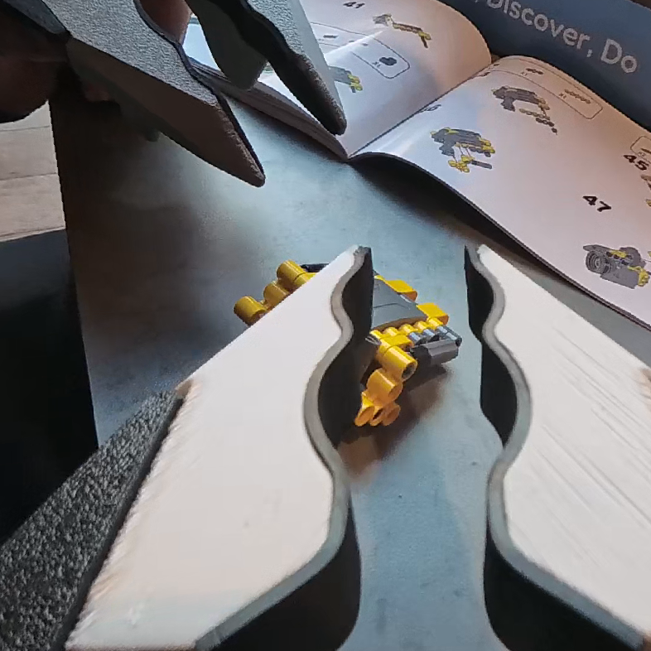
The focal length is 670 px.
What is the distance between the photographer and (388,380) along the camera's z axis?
0.637 feet

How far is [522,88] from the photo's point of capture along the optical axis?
12.62 inches

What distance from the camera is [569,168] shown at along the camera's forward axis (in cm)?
29.0

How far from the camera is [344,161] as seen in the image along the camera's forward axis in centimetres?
29.9

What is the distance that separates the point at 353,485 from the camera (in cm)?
19.7

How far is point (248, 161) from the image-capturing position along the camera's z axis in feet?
0.683

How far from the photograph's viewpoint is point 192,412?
94 millimetres

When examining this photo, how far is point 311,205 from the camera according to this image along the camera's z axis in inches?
10.96
